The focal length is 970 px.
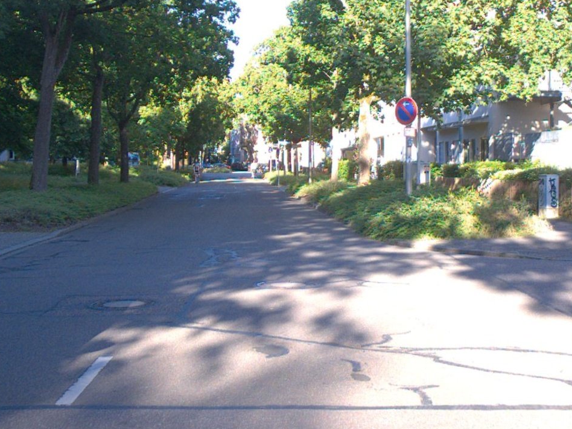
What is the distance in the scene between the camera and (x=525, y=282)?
11.9m

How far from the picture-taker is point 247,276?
1258 centimetres

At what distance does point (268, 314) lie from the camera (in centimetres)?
962

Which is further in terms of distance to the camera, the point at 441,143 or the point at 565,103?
the point at 441,143

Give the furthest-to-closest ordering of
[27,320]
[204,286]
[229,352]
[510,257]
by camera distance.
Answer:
[510,257] > [204,286] > [27,320] > [229,352]

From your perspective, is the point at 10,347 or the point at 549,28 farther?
the point at 549,28

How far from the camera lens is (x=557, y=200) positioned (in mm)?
24928

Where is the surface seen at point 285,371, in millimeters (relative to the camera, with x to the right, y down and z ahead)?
(-5, 1108, 7293)

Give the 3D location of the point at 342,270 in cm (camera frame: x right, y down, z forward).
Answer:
(76, 72, 1313)

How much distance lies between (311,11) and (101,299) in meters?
28.3

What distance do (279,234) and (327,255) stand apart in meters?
4.82

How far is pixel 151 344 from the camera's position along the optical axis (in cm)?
829

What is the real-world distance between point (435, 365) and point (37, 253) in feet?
34.5

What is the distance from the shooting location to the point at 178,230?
2109 centimetres

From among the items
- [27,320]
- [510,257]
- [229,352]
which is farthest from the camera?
[510,257]

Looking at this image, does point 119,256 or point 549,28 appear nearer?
point 119,256

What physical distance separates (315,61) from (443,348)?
3824cm

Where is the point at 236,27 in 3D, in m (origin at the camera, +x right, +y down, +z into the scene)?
(-2.04, -7.32, 39.70)

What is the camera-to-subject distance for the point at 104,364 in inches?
290

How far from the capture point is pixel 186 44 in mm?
39524

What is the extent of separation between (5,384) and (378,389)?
100 inches

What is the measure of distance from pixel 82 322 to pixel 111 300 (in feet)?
4.67

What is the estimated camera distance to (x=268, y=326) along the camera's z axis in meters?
9.10
